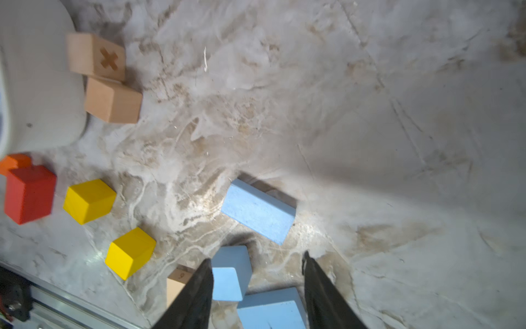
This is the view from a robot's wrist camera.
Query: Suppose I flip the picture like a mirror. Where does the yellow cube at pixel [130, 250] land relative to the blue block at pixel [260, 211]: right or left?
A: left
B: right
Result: B: right
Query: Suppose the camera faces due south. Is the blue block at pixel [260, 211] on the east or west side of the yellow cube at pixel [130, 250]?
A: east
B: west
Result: B: west
